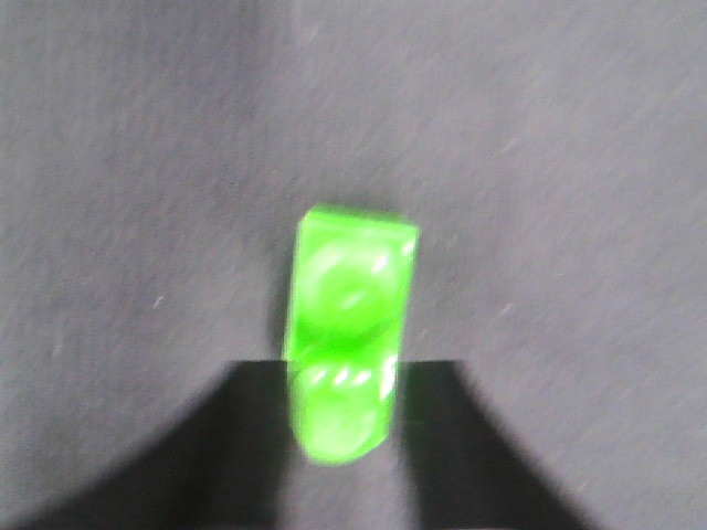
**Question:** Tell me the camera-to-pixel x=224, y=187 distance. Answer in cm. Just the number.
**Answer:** 17.3

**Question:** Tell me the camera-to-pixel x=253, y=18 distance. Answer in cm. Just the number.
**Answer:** 16.5

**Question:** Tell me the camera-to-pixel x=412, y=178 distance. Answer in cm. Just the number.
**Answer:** 16.8

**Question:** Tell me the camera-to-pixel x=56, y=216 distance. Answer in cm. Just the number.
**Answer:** 17.6

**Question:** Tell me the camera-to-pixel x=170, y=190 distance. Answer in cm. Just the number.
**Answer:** 17.3

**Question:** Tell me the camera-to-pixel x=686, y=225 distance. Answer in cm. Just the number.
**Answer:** 16.6

